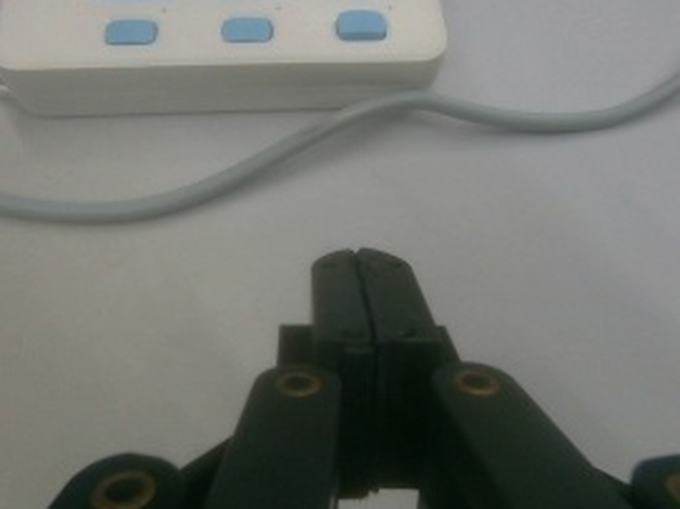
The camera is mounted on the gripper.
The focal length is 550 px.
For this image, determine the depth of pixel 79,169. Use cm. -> 20.2 cm
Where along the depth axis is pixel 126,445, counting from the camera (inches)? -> 6.6 in
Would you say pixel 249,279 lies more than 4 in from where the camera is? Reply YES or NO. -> YES
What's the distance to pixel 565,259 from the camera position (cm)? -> 20.9 cm
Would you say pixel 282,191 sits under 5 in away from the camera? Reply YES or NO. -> NO
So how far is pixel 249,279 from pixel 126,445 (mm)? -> 67 mm
